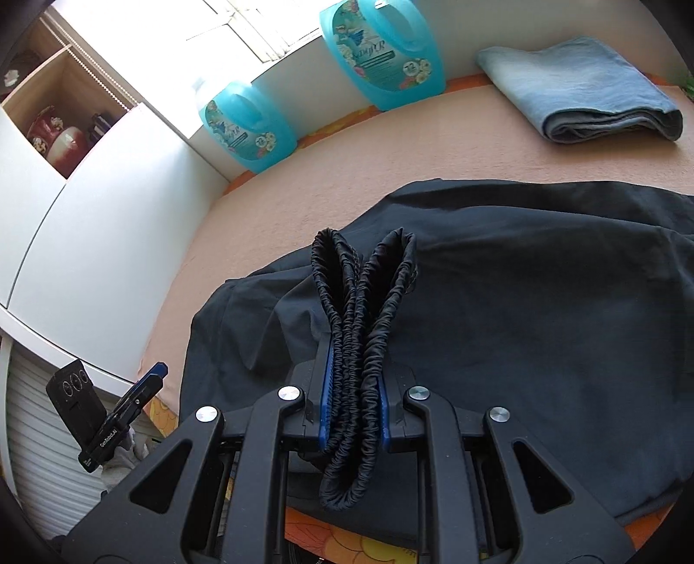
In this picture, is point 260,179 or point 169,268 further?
point 169,268

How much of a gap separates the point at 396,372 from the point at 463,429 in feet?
0.104

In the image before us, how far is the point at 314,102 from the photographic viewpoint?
0.479m

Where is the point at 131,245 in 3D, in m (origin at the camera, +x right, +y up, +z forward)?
(-0.509, 0.069, 0.475)

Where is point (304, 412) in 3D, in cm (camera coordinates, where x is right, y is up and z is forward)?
(-1.3, -4.1, 7.1)

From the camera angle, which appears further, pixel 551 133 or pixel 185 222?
pixel 185 222

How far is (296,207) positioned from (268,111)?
0.970ft

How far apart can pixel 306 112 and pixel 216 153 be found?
306mm

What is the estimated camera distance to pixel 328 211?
0.988 feet

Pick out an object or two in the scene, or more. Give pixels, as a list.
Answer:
- folded light-blue cloth (577, 90)
- pants (542, 325)
- white cabinet wall (87, 242)

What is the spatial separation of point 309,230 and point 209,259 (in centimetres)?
24.2

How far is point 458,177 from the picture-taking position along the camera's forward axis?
0.224 m

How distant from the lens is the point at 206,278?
39.5cm

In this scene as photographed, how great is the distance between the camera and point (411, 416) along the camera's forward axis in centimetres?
6.9

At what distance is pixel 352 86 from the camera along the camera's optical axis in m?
0.431

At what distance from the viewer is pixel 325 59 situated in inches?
15.26

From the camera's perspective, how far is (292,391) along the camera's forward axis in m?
0.075

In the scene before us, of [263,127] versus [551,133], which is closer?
[551,133]
